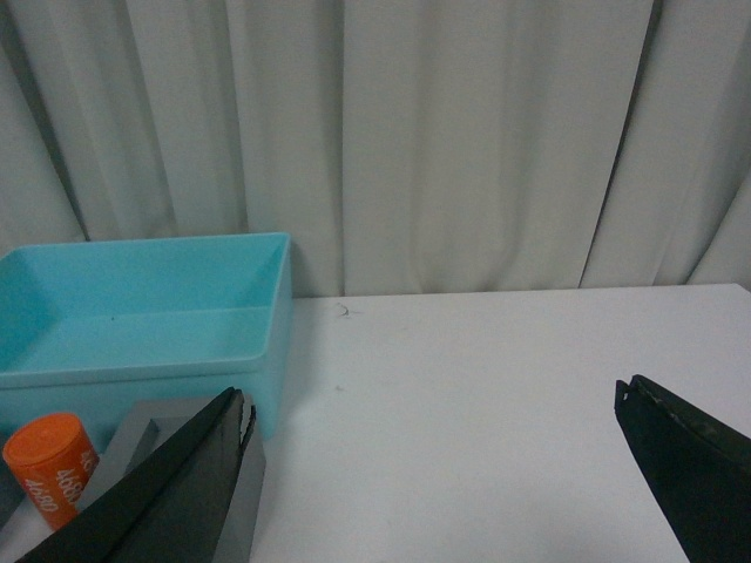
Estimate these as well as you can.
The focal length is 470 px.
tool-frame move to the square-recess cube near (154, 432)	left 16.9 centimetres, then down 18.9 centimetres, then forward 16.1 centimetres
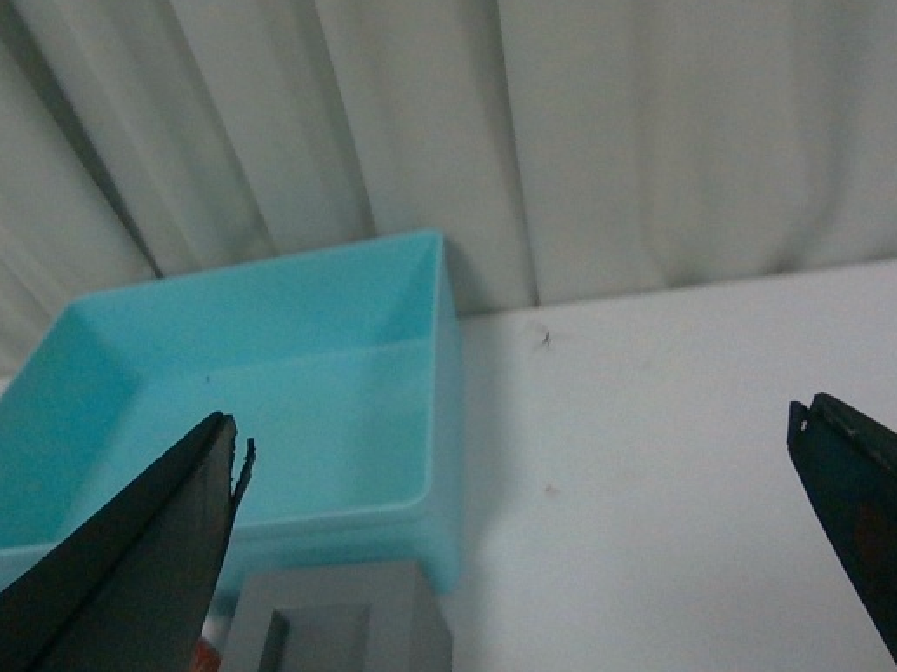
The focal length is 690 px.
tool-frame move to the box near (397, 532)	left 2.6 centimetres, then down 22.2 centimetres, then forward 15.7 centimetres
